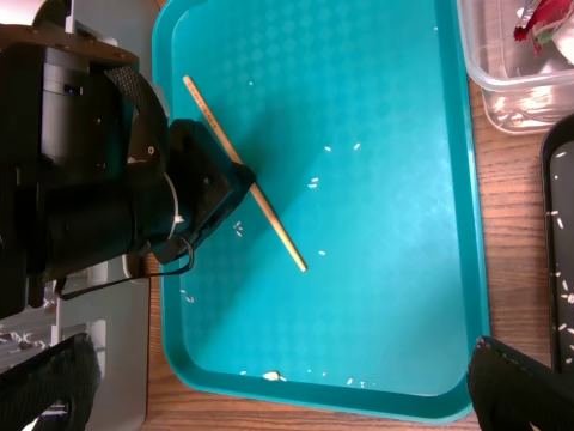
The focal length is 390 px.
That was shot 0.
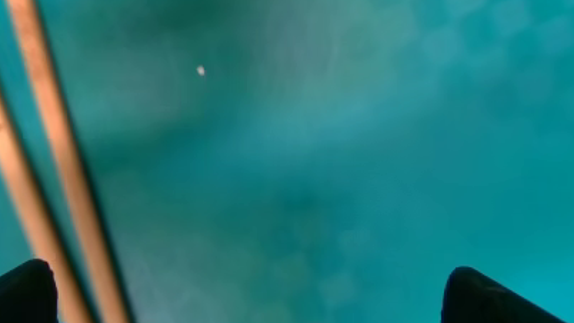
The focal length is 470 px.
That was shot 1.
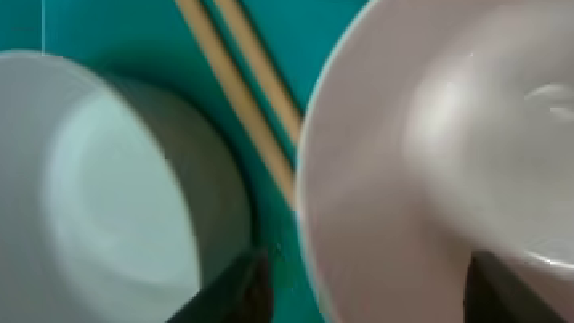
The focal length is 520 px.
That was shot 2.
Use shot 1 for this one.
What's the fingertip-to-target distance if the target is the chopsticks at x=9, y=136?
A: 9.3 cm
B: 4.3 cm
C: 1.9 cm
A: 9.3 cm
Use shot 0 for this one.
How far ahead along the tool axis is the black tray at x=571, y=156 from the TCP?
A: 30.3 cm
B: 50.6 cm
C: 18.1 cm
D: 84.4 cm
C: 18.1 cm
